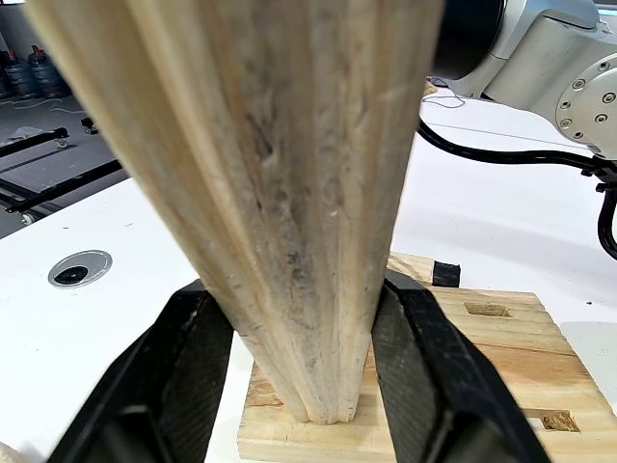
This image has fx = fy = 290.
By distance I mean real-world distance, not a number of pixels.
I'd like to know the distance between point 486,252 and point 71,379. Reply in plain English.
In the real scene, point 486,252 and point 71,379 are separated by 408 millimeters, point to point.
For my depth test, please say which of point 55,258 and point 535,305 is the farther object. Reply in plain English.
Seen from the camera, of point 55,258 and point 535,305 the further one is point 55,258.
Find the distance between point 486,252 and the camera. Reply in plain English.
The z-distance from the camera to point 486,252 is 337 millimeters.
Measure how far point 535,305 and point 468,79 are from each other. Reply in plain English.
The distance of point 535,305 from point 468,79 is about 147 millimeters.
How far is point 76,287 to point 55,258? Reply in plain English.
In the real scene, point 76,287 and point 55,258 are separated by 58 millimeters, point to point.
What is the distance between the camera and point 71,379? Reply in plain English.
The depth at point 71,379 is 213 millimeters.
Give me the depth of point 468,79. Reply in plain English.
The depth of point 468,79 is 177 millimeters.
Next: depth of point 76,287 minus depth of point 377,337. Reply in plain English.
The front-to-back separation from point 377,337 back to point 76,287 is 194 millimeters.
